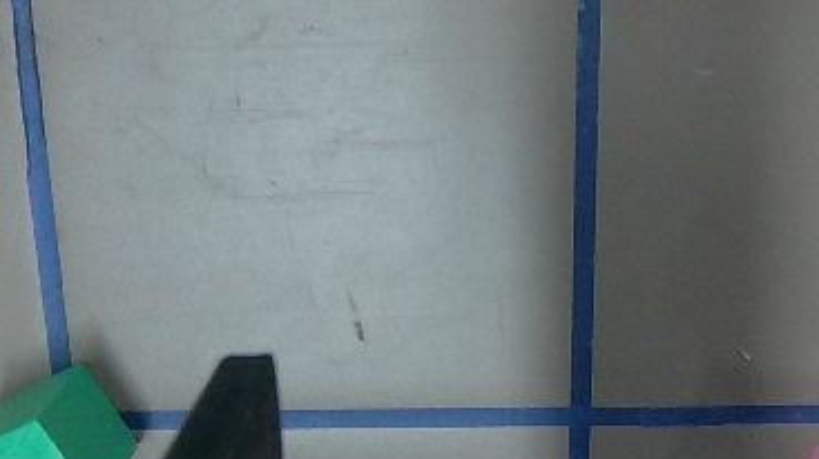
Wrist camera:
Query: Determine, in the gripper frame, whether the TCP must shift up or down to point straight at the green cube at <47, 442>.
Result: down
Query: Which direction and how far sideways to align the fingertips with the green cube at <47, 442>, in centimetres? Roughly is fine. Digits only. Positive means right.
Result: -21
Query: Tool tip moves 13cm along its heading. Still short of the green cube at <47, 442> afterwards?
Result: yes
